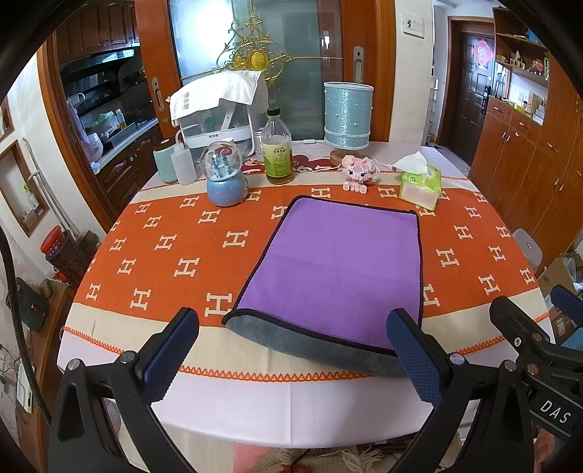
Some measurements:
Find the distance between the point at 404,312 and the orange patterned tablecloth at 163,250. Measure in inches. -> 18.7 in
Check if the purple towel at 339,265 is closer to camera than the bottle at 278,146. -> yes
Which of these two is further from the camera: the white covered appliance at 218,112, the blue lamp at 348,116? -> the white covered appliance
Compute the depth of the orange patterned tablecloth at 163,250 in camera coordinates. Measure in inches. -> 17.2 in
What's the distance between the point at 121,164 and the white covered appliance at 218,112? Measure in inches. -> 47.1 in
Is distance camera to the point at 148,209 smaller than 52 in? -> yes
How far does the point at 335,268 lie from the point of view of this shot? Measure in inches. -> 14.8 in
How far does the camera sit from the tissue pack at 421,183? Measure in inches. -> 17.6 in
